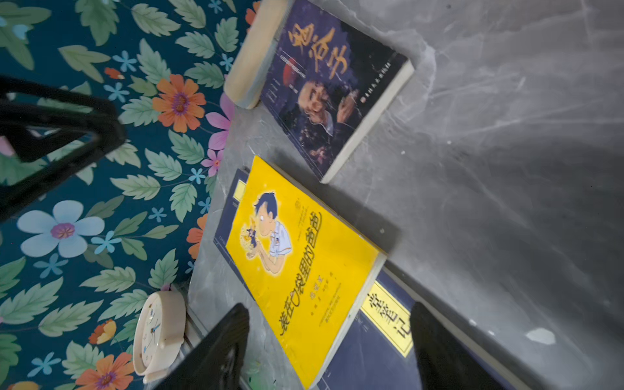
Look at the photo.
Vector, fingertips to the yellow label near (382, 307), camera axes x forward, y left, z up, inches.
3.7, -1.9, -1.8

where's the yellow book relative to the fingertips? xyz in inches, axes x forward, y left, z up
5.1, 0.6, -0.9

